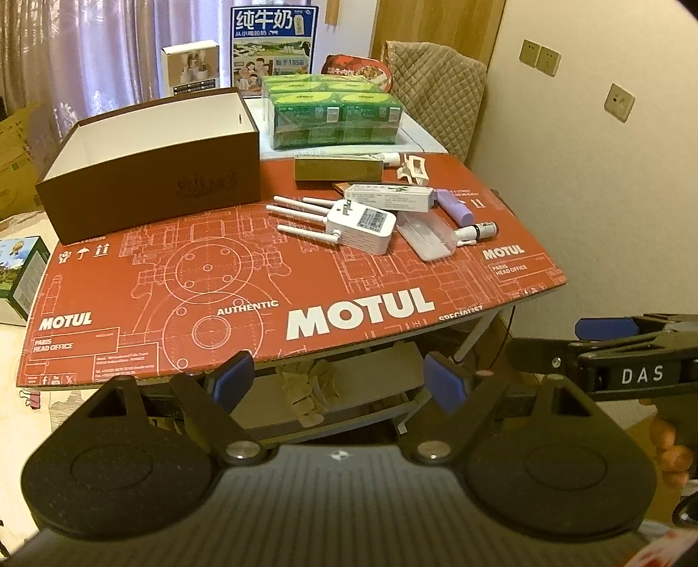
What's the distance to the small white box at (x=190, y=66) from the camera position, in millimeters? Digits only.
598

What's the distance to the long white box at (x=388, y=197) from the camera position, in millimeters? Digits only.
448

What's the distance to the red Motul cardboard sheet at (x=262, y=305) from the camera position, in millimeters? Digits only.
355

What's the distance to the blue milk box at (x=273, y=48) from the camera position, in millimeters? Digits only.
695

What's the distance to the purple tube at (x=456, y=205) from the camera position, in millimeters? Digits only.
491

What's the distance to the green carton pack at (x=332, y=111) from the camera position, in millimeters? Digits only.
567

